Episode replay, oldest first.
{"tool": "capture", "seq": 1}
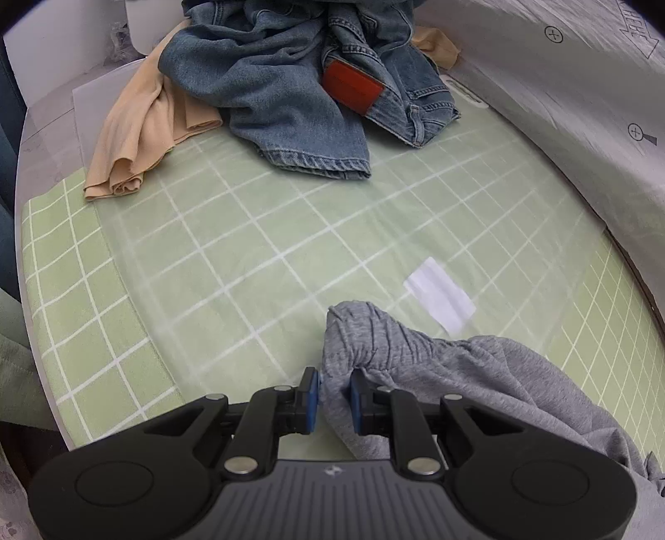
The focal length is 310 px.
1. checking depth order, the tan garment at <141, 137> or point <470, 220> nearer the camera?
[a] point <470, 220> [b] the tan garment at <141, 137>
b
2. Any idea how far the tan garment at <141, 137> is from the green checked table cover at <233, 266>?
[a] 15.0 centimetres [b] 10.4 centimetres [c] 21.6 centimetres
a
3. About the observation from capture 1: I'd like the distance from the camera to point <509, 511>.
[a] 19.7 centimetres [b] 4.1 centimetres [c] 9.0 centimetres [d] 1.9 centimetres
b
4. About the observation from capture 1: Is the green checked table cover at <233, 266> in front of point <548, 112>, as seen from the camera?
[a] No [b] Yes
b
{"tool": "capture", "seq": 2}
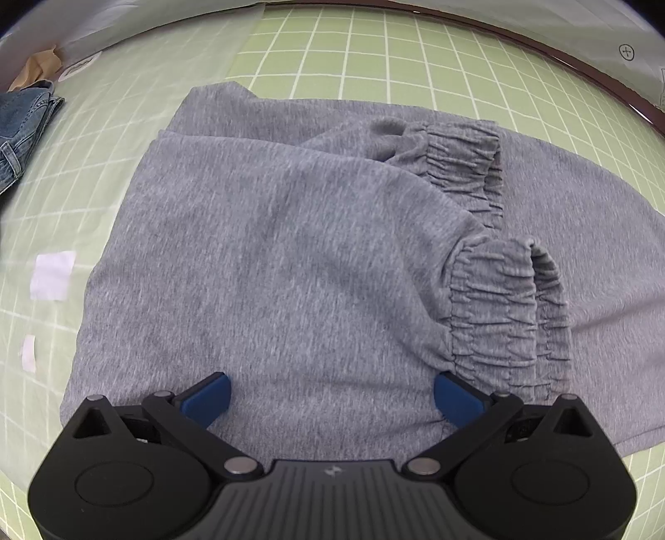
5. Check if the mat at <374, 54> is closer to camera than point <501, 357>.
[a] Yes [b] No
b
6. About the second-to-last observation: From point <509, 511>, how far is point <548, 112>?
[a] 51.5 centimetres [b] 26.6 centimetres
a
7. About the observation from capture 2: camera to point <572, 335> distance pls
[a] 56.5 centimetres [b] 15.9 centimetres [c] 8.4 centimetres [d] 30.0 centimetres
b
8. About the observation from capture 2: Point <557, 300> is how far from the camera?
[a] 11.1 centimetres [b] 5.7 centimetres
a
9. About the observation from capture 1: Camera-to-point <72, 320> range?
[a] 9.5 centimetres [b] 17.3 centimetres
b
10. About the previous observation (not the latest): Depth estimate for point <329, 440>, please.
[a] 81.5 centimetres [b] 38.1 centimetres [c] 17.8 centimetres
c
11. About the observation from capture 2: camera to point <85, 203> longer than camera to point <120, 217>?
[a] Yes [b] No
a
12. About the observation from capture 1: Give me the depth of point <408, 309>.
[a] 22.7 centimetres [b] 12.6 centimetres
a
